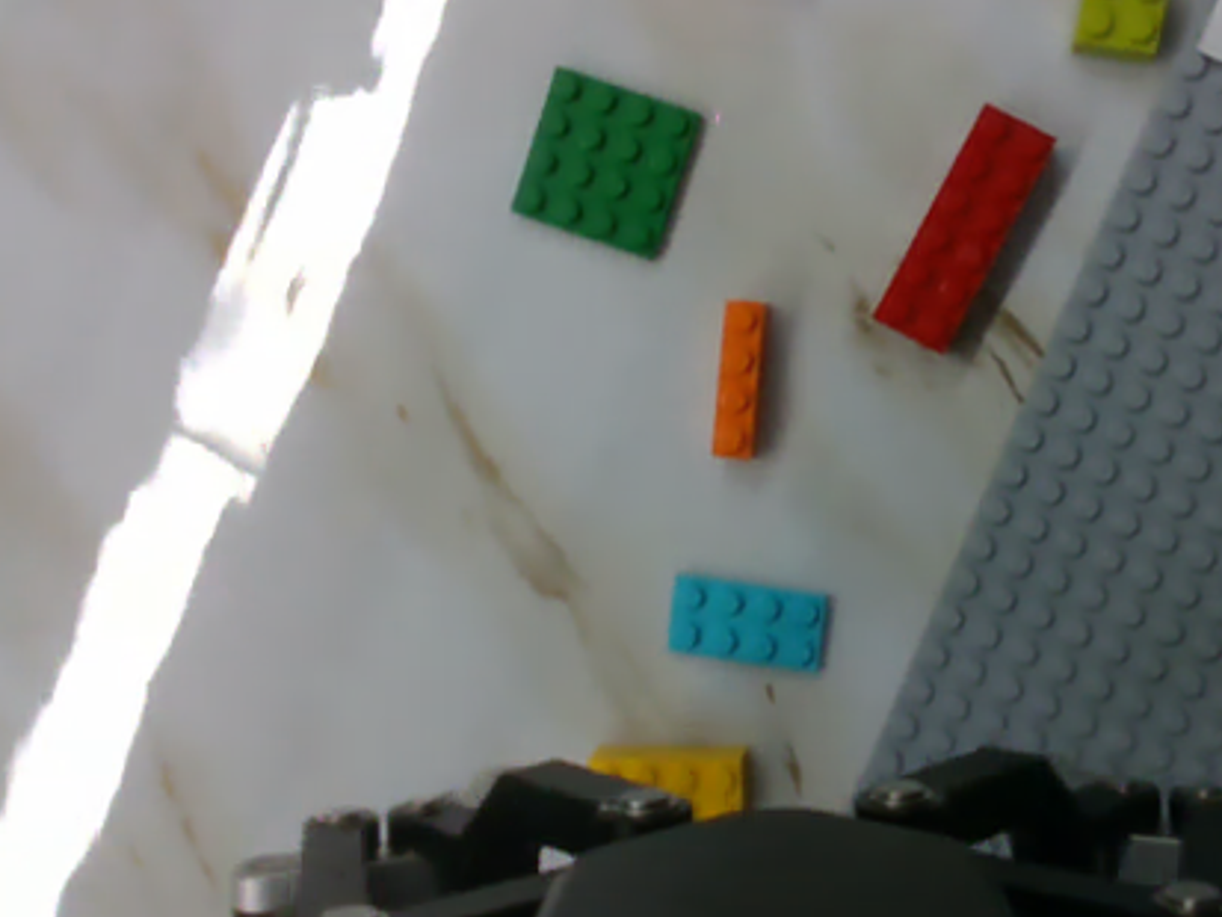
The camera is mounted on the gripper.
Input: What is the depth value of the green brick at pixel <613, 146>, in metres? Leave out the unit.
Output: 0.278
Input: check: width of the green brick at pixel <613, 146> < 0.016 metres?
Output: no
